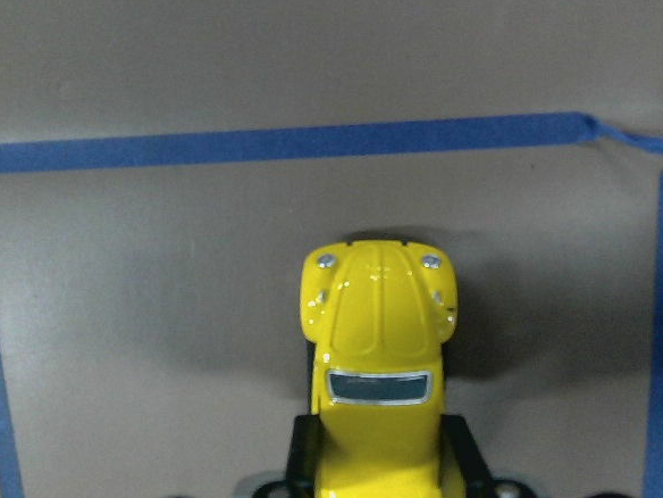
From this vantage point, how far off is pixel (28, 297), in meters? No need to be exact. approximately 0.19 m
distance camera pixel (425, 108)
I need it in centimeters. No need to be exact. approximately 17 cm
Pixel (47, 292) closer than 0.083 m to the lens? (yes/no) no
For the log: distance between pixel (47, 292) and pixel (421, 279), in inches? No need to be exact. approximately 5 in
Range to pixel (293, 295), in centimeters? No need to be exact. approximately 19 cm
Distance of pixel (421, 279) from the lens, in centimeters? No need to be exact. approximately 16 cm
